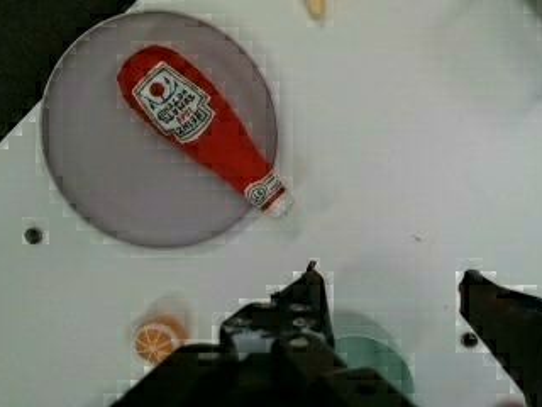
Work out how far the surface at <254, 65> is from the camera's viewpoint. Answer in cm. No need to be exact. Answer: 53
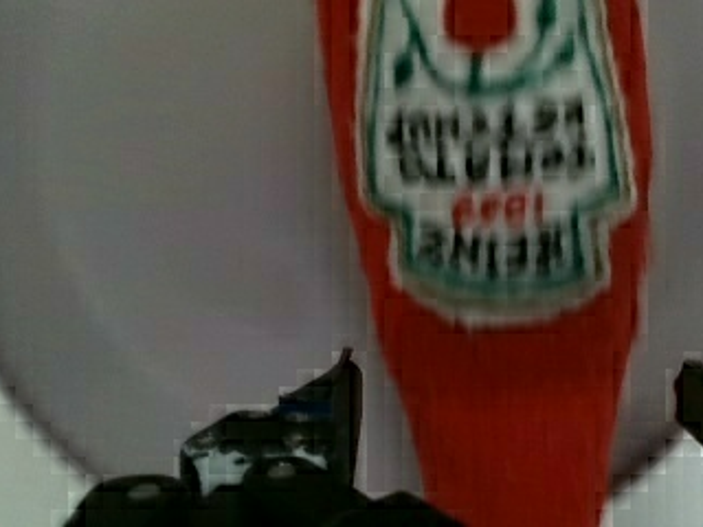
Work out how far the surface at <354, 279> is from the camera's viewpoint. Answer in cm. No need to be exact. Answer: 19
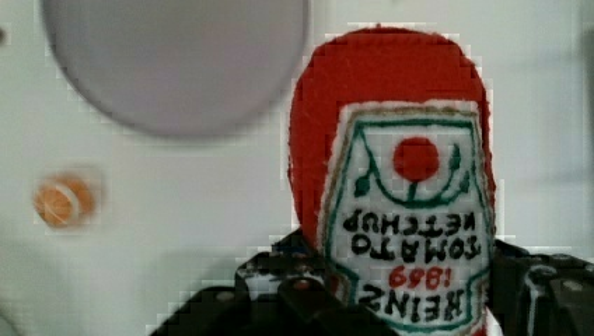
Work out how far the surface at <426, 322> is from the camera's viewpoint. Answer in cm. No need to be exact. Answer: 13
